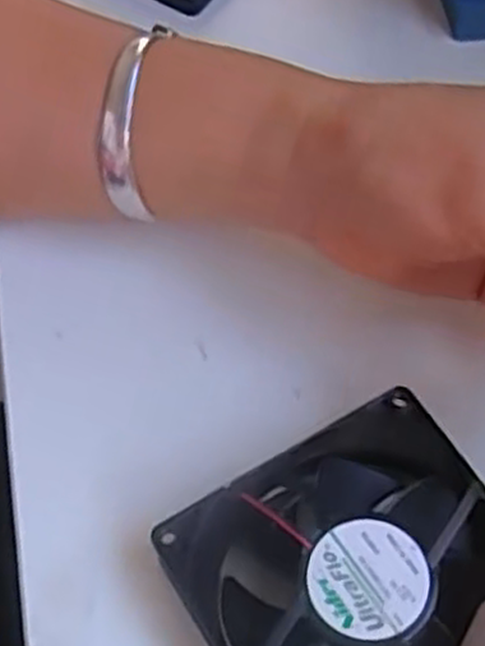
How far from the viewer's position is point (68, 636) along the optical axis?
0.256m

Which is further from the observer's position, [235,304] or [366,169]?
[235,304]

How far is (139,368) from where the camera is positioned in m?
0.306

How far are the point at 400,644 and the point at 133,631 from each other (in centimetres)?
8.1

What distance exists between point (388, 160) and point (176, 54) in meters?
0.087

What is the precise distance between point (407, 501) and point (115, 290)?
5.12 inches

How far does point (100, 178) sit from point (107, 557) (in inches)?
5.02

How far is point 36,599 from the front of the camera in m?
0.263

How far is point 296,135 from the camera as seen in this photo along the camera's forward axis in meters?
0.264

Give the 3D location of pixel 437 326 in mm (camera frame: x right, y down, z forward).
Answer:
(69, 1, 308)

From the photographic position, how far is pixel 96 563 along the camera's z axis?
0.268m

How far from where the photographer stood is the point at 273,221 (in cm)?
28.9

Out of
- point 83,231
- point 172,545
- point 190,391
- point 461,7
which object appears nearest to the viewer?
point 172,545

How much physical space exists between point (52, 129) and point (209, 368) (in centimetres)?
9.3

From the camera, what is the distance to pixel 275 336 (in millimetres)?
309

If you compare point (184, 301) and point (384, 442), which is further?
point (184, 301)

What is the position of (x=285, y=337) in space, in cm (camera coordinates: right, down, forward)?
(1.5, 0.6, 30.9)

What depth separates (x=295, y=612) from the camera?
23.4 cm

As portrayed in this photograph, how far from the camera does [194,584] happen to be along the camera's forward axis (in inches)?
9.58

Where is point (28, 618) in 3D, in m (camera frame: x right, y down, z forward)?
(-0.064, 0.089, 0.260)

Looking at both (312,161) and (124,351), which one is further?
(124,351)

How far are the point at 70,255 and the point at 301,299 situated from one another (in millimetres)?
85

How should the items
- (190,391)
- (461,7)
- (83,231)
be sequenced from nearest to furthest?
(190,391) → (83,231) → (461,7)
